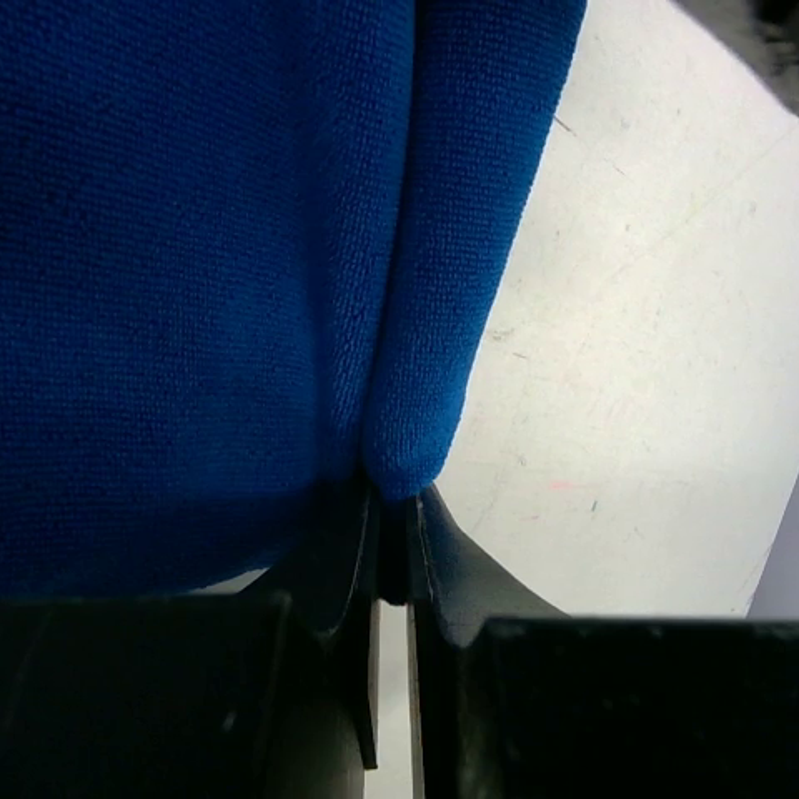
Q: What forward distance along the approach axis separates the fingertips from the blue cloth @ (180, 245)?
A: 0.006 meters.
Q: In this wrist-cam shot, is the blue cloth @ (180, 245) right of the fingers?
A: Nope.
